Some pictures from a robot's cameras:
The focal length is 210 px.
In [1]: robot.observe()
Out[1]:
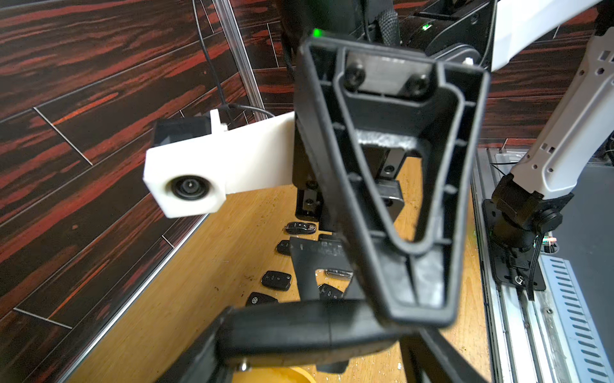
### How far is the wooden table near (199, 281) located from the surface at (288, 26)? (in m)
~0.537 metres

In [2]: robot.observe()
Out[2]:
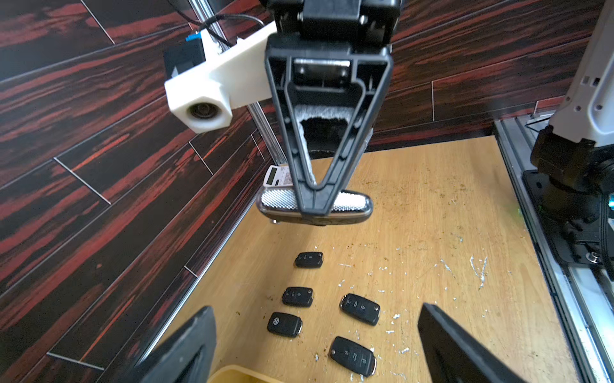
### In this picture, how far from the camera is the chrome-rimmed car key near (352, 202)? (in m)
~0.111 metres

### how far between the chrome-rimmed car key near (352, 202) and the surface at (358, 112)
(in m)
~0.043 metres

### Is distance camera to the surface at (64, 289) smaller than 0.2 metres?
Nope

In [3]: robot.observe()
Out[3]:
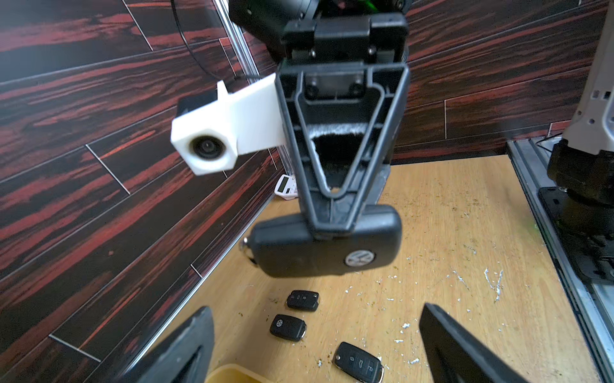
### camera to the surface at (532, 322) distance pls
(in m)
~0.285 metres

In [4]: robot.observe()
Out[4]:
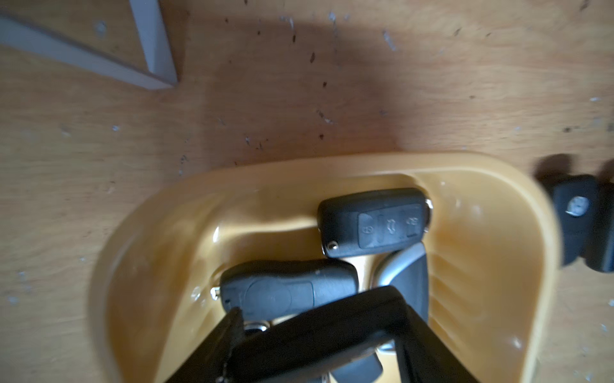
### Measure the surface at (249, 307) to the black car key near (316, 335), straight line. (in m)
~0.067 metres

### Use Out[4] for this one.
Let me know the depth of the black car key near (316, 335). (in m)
~0.069 metres

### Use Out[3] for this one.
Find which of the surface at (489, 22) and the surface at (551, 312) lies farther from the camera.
The surface at (489, 22)

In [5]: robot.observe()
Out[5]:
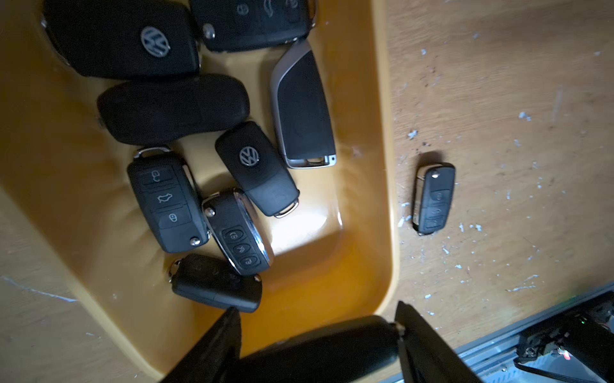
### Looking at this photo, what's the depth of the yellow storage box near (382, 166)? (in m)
~0.121 metres

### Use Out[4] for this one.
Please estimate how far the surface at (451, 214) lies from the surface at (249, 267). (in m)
~0.119 metres

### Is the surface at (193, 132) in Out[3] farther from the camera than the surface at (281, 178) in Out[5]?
Nope

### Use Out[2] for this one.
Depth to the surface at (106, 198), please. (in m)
~0.445 metres

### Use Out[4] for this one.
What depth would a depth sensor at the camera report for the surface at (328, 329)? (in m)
~0.069 metres

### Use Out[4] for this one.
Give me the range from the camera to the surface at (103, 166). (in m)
~0.113 metres

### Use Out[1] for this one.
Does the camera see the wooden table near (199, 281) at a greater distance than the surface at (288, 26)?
Yep

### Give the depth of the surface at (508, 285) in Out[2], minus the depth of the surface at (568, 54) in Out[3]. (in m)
-0.132 metres

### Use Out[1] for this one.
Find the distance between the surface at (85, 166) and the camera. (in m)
~0.419 metres

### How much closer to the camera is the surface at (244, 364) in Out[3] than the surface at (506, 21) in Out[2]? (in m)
0.086 metres

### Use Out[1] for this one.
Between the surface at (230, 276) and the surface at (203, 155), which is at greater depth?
The surface at (230, 276)

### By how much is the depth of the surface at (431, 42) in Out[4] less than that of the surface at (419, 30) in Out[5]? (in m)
0.040 metres

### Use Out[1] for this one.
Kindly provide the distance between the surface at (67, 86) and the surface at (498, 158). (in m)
~0.964 metres

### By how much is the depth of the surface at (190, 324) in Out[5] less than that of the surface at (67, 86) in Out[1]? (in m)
0.228 metres

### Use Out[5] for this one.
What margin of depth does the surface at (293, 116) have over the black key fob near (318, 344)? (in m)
~0.070 metres

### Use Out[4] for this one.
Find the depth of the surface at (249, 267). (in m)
~0.123 metres

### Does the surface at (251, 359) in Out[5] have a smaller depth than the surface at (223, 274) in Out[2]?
Yep

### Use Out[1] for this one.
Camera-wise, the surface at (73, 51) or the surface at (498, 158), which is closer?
The surface at (73, 51)

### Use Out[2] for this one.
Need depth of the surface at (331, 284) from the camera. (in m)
~0.433 metres

